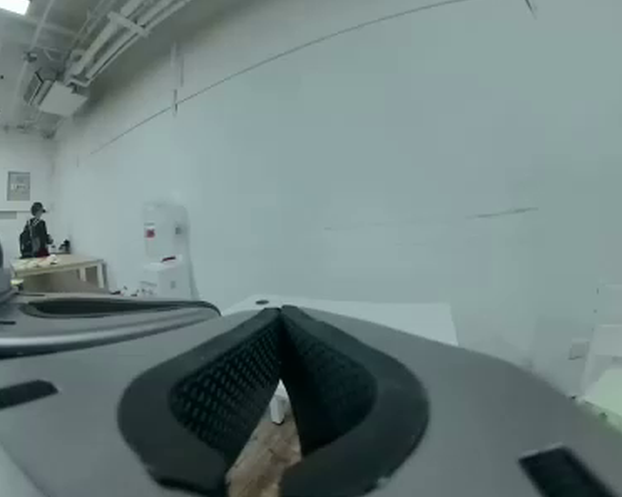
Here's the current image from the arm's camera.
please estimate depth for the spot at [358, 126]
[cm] 117.4
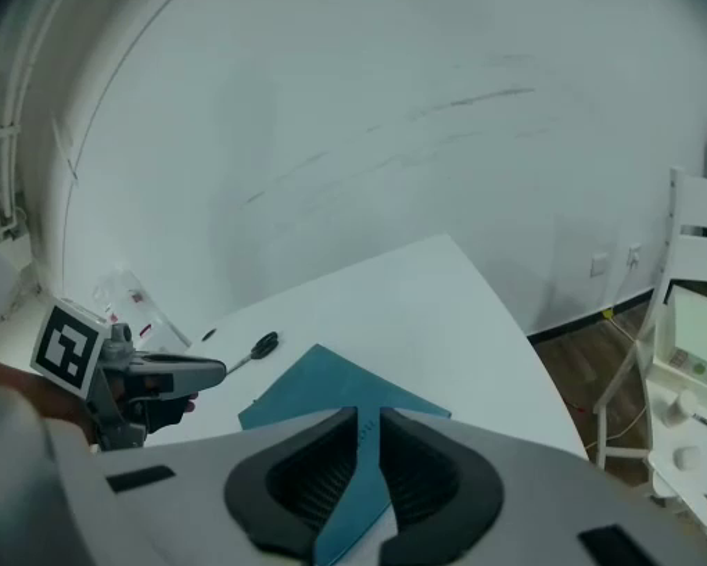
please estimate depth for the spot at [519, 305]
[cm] 71.2
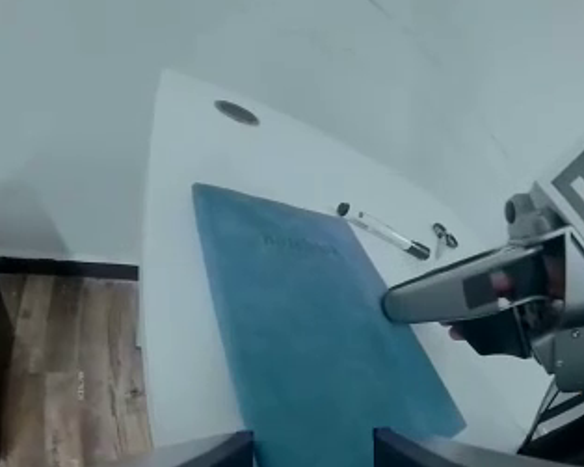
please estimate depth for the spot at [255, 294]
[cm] 14.8
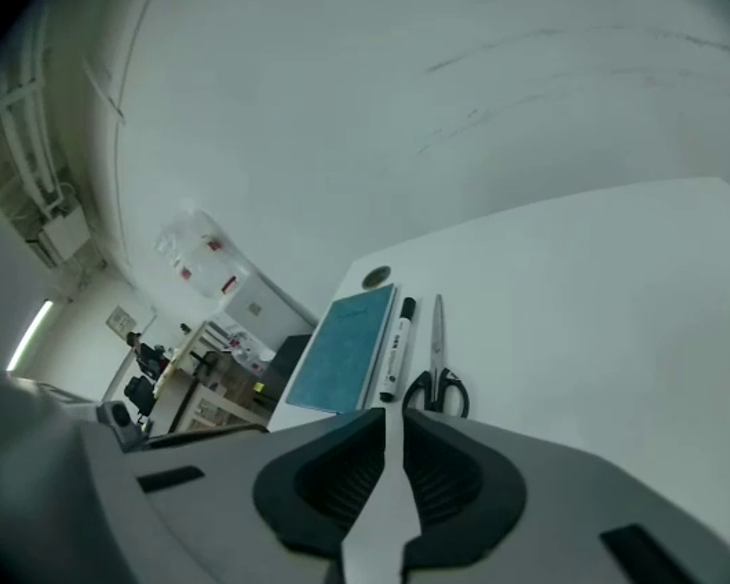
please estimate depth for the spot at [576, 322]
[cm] 14.0
